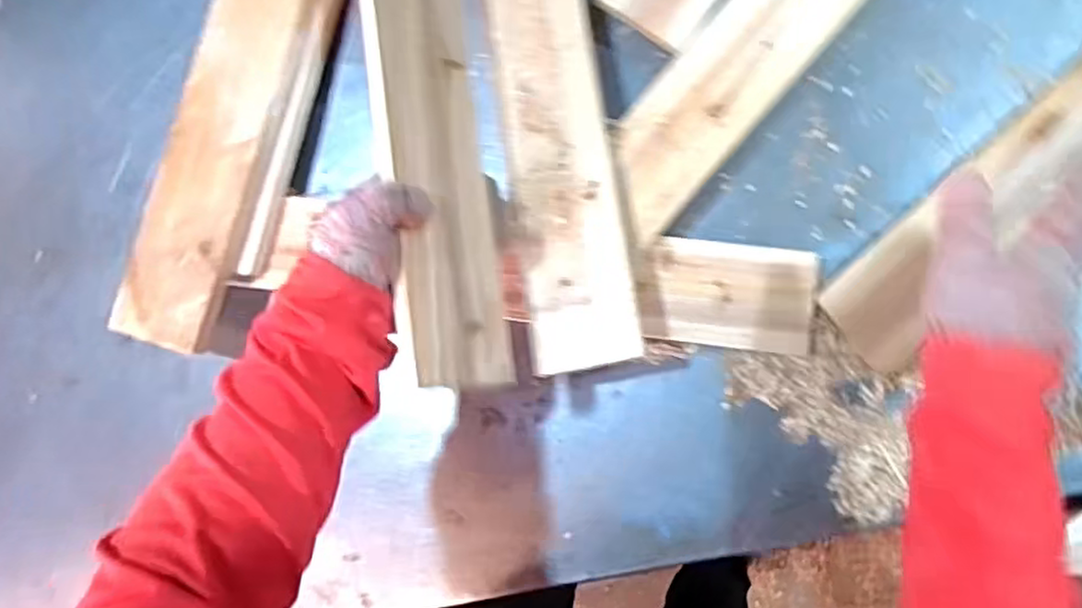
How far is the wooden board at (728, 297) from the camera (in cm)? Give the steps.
Opposite edges: (636, 284), (816, 303)
Actual size: about 13.8 cm
Apparent size = sqrt((816 - 636)^2 + (303 - 284)^2) = 181 px
Focal length: about 680 px
Distance from the camera = focal length * actual size / apparent size = 680 * 13.8 / 181 = 51.8 cm
